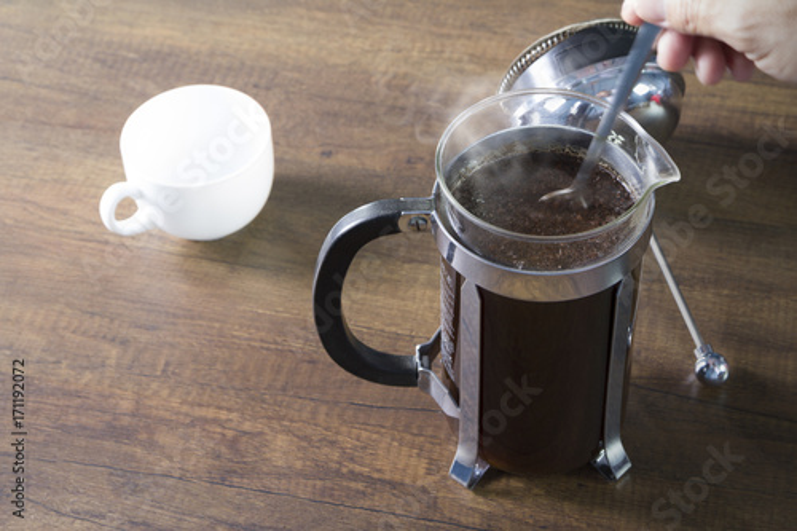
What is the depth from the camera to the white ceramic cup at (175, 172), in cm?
86.9
